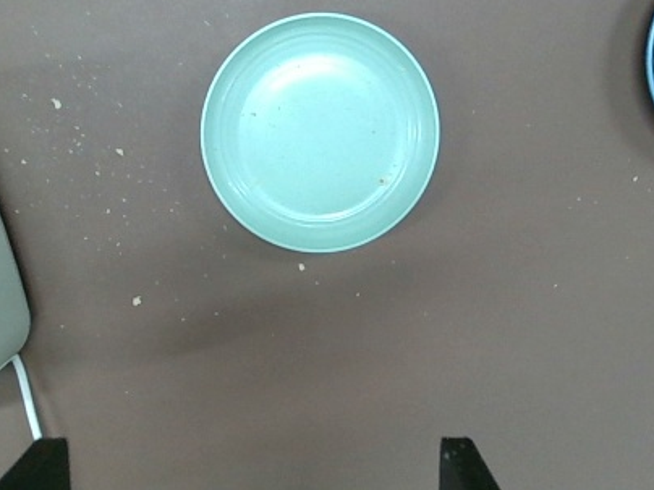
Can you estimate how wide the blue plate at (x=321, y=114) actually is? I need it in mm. I'd put it at 198 mm.
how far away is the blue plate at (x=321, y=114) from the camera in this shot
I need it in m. Close to 0.534 m.
